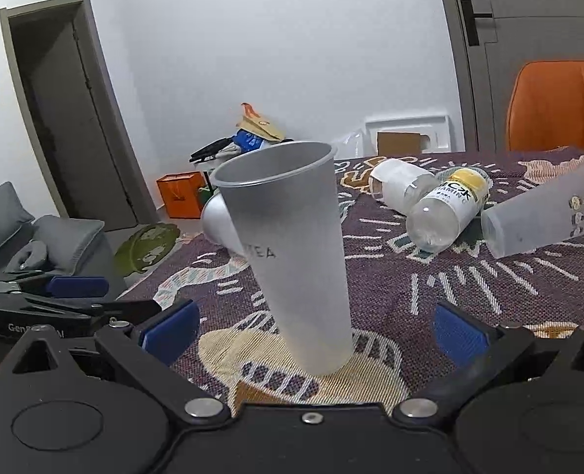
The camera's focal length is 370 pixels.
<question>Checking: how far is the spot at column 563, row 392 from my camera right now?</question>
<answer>5 cm.</answer>
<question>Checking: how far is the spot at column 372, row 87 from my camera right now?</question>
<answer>179 cm.</answer>
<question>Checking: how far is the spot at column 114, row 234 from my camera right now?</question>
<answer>309 cm.</answer>
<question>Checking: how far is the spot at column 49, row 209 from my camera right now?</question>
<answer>212 cm.</answer>
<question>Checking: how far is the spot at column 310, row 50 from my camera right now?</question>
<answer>183 cm.</answer>
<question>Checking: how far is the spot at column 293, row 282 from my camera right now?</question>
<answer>25 cm.</answer>
